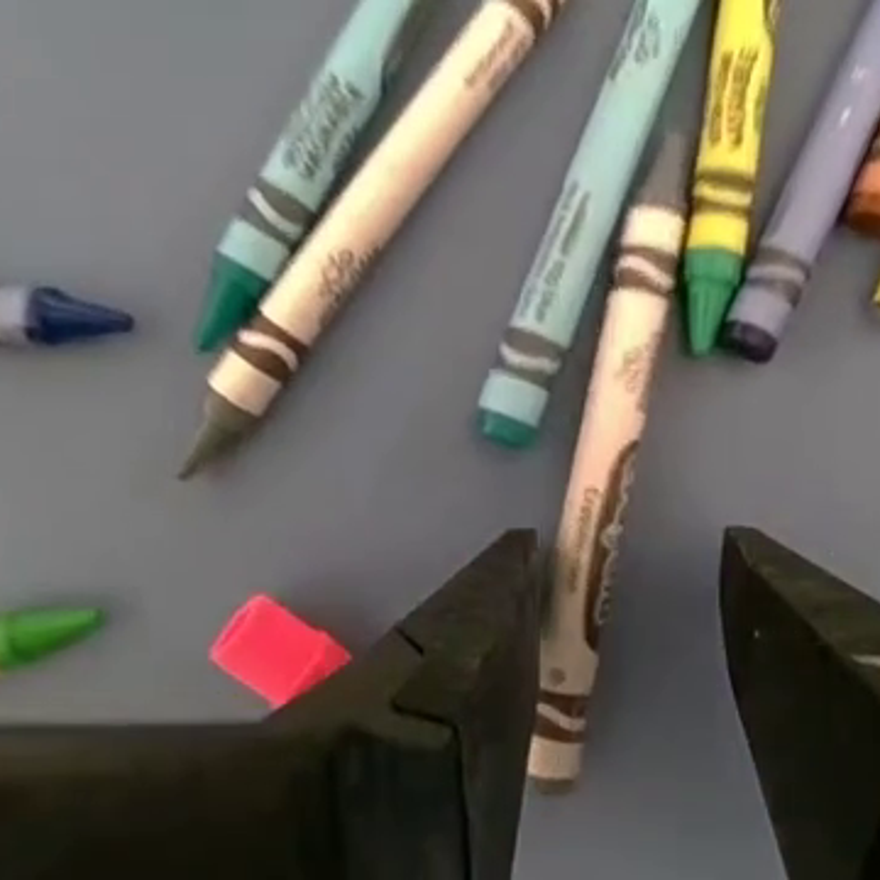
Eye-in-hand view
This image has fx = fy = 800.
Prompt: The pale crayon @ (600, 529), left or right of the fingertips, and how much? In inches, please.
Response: 0.2 left

